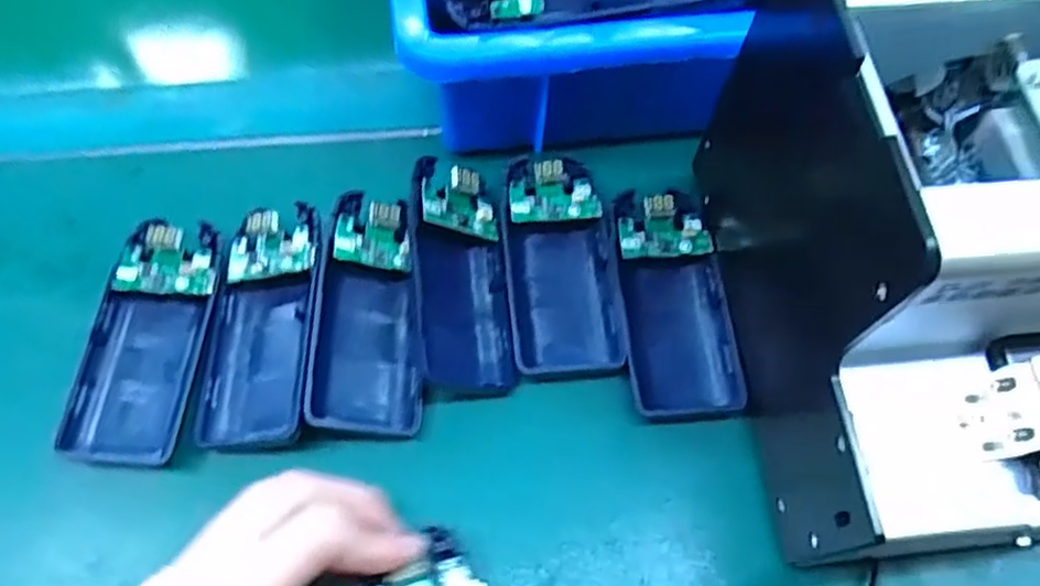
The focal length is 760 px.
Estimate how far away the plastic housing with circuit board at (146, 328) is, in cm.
30.5
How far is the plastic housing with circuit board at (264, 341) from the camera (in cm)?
30.8
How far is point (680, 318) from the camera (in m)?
0.31
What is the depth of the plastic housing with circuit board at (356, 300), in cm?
31.1
